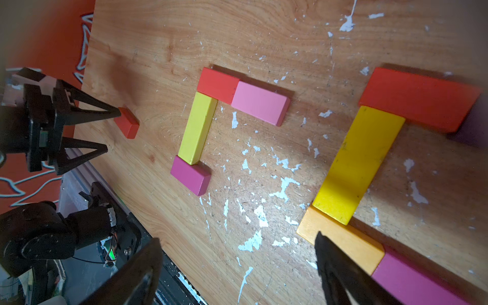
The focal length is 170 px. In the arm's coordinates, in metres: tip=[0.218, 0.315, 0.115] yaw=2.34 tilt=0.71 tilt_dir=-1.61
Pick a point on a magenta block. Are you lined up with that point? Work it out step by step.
Magenta block: pixel (411, 279)
Where the gripper would land if lowered straight down: (288, 203)
Error right in the image ≈ 0.091 m
Error up in the image ≈ -0.035 m
Image right, in the arm's axes = (cos(yaw), sin(yaw)) = (cos(2.34), sin(2.34)) = (-0.696, 0.718)
Image up, in the arm's axes = (-sin(yaw), cos(yaw)) = (-0.718, -0.696)
Move = error right * image right + error up * image up = 0.091 * (-0.696, 0.718) + (-0.035) * (-0.718, -0.696) = (-0.038, 0.090) m
Target = tip + move = (0.218, 0.315) + (-0.038, 0.090) = (0.180, 0.405) m
Length of the move = sqrt((-0.038)^2 + 0.090^2) = 0.098 m
Lined up (within 0.02 m)? 0.098 >= 0.02, so no
